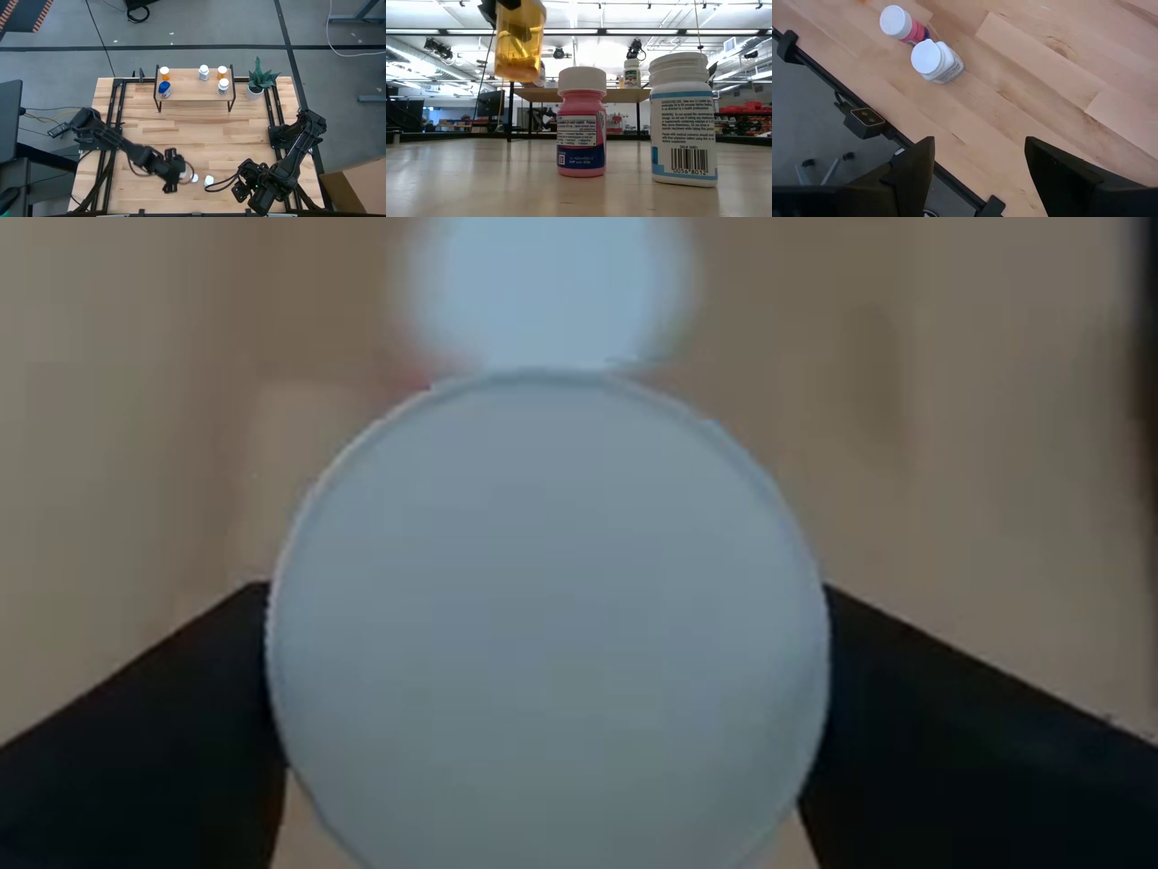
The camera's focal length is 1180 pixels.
Please compute the straight-line distance between the white round cap at 547,654 and the point at 522,795. Give it in meters.
0.011 m.

Which sits in front relative to the camera, the point at 1124,465 or the white round cap at 547,654?
The white round cap at 547,654.

Estimate how far from the lens the point at 993,428 is. Give it in meters.
0.268 m.

depth of the point at 1069,251
Give it in meters.
0.279 m.

how much behind the point at 978,740 is the point at 461,324
Give it in meters.
0.084 m.

Depth of the point at 522,795 from the viewer? Give it in meters.
0.090 m.

